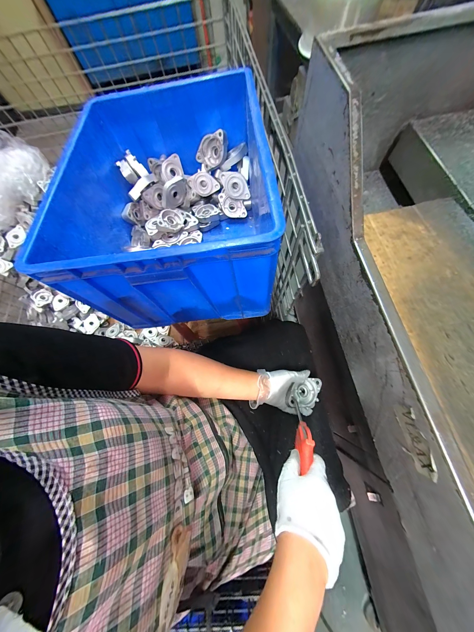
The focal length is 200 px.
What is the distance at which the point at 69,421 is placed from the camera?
168mm

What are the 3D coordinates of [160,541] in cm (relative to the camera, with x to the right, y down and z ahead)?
(-7.1, 21.0, 18.6)

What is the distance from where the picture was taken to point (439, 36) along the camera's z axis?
0.35 meters

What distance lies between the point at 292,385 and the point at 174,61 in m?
1.31

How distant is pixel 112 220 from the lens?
57.0cm

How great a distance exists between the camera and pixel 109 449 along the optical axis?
17.3 centimetres

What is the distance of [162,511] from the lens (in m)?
0.20

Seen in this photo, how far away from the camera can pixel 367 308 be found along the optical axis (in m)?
0.29

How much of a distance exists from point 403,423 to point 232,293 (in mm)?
339

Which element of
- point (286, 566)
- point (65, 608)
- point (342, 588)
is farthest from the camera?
point (342, 588)

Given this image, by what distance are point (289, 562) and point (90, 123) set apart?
35.32 inches

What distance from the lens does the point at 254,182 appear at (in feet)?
1.96

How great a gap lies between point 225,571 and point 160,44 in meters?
1.53

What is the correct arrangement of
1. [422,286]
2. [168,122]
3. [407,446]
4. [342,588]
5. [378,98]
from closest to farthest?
[407,446] → [422,286] → [378,98] → [168,122] → [342,588]

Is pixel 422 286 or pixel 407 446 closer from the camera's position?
pixel 407 446

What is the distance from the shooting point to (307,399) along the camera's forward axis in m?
0.49

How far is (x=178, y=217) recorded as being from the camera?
61.5cm

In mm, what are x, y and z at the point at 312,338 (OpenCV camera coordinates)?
(305, 92, 799)

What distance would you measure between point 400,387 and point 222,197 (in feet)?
2.15

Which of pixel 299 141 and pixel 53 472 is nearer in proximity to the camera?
pixel 53 472

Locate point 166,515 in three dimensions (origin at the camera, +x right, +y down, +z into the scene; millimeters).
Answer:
(-70, 197, 197)

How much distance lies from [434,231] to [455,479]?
339 mm

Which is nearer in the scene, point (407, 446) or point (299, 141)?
point (407, 446)
